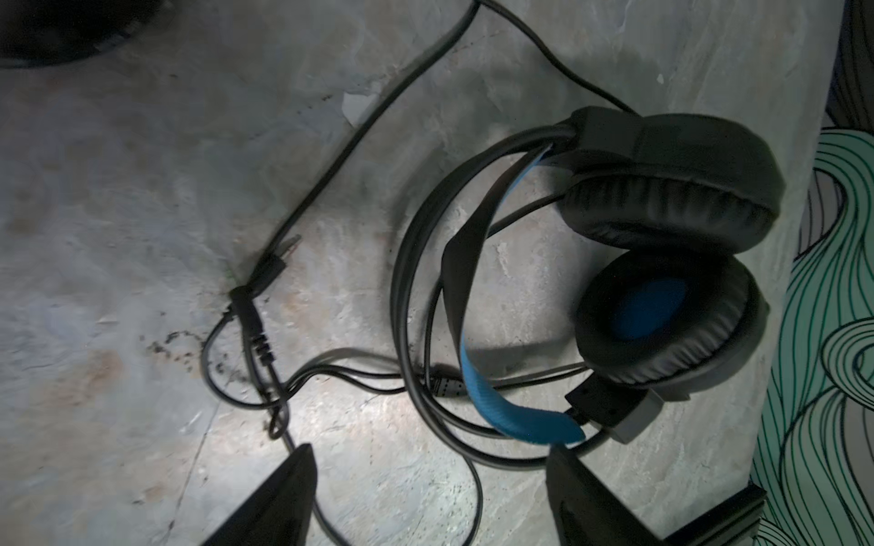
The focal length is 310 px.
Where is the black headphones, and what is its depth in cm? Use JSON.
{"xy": [675, 194], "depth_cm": 14.4}
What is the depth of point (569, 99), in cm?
21.1
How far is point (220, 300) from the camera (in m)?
0.147
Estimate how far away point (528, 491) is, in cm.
25.5
